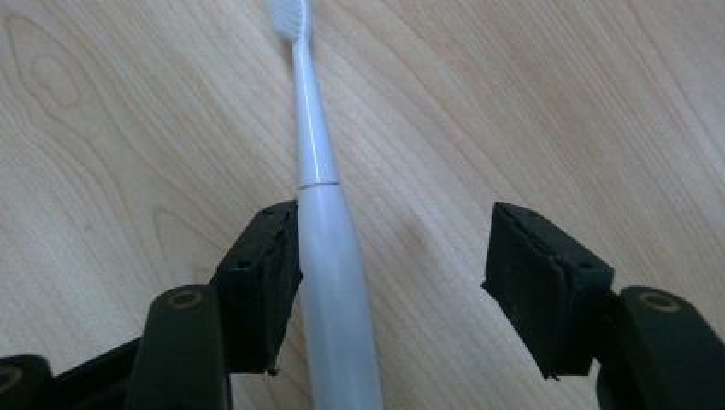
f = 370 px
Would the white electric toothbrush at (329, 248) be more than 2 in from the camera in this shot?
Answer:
Yes.
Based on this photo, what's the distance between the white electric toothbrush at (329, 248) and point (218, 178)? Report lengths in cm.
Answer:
They're about 6.3 cm apart.
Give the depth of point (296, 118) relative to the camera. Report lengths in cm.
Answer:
I'd estimate 15.3 cm.
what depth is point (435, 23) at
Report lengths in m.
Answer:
Depth: 0.161 m.
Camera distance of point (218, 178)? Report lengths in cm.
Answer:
Depth: 15.0 cm.
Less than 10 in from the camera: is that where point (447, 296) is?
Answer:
Yes.
